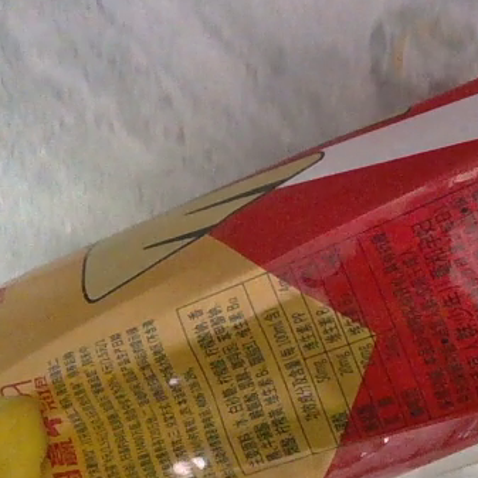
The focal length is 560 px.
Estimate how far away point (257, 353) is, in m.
0.09
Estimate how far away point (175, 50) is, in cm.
14.1
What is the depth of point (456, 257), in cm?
8.5
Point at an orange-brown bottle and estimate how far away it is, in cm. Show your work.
Position in the image: (386, 301)
Edges: (272, 167), (400, 475)
Size in the image = √((400 - 272)² + (475 - 167)²) = 334 px
Real size ≈ 5.6 cm
Depth = focal length × real size / size in the image = 560 × 5.6 / 334 = 9.4 cm
